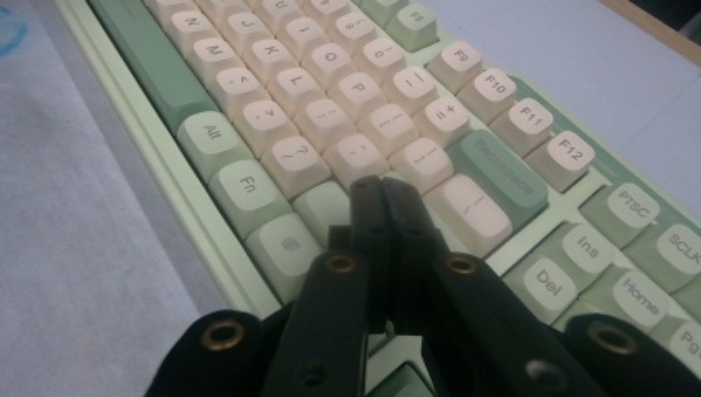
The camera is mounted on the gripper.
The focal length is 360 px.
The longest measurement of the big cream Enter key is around 2.6 cm.
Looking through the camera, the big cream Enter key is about 11.6 cm away.
